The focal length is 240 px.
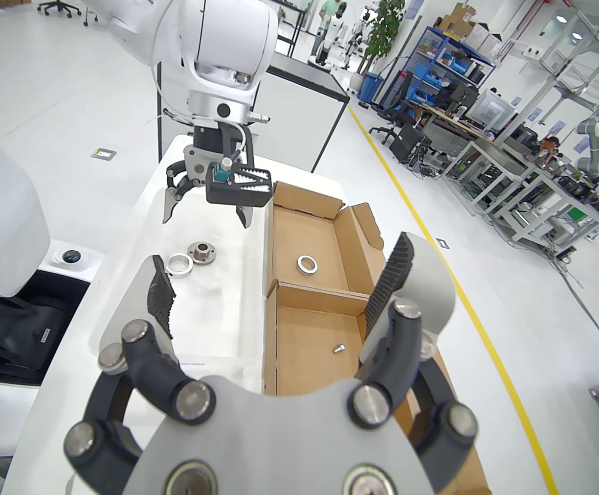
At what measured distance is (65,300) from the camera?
60.7 centimetres

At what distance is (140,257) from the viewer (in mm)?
412

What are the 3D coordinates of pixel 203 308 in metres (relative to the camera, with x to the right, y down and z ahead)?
(-0.172, 0.106, 0.403)

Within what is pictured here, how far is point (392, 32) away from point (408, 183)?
333.2cm

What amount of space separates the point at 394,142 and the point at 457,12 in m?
2.62

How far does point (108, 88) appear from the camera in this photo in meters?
2.13

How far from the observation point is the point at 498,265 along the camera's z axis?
2.62 meters

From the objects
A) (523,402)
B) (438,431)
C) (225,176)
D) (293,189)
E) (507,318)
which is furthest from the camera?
(507,318)

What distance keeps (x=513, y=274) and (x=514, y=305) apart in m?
0.59

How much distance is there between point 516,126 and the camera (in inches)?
142.90

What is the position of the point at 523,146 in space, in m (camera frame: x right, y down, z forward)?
(3.633, -1.633, 3.705)

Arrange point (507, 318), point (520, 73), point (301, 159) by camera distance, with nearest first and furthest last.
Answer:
point (301, 159) < point (507, 318) < point (520, 73)

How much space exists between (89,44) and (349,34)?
190.46 inches

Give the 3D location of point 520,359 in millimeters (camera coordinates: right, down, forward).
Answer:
(1665, 845, 1761)

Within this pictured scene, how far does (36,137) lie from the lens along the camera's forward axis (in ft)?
4.70

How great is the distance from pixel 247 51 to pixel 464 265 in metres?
2.71

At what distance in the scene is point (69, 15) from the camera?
9.360 ft

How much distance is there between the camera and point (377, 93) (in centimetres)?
471.9

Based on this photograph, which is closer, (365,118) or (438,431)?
(438,431)

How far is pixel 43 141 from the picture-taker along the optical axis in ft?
4.70

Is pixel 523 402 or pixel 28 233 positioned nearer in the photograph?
pixel 28 233

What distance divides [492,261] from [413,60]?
383.4cm
